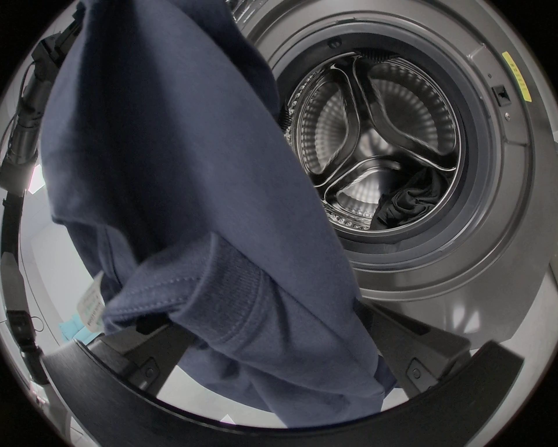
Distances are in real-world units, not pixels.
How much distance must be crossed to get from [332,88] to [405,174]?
1.059 feet

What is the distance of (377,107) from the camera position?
29.3 cm

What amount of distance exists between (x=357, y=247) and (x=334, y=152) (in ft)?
1.05

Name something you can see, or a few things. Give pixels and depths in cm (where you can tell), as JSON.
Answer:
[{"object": "dark garment", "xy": [410, 200], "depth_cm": 21.4}, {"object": "navy cloth", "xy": [203, 203]}]

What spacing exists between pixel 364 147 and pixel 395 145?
85mm

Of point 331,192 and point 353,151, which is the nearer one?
point 353,151

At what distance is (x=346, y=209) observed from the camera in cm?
48.3

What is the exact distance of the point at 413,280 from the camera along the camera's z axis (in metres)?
0.17

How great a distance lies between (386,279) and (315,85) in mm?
516

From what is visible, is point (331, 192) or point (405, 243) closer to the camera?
point (405, 243)

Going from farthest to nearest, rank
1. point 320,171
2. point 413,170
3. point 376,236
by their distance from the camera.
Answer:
point 320,171, point 413,170, point 376,236

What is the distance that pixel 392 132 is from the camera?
0.986ft

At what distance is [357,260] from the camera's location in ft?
0.73

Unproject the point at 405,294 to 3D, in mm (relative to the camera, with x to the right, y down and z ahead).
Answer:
(200, 113, 181)

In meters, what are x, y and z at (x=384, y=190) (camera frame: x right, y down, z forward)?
(0.312, -0.096, 0.391)

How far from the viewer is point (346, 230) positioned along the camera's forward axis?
0.28 meters

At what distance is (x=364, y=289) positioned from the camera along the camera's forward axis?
23.2 centimetres

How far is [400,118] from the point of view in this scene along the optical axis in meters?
0.28
